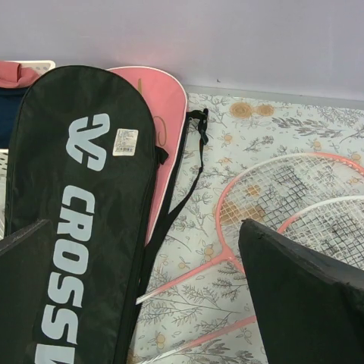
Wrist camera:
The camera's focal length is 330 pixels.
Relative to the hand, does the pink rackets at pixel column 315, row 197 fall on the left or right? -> Right
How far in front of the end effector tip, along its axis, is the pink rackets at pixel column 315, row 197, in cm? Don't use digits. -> Twenty-one centimetres
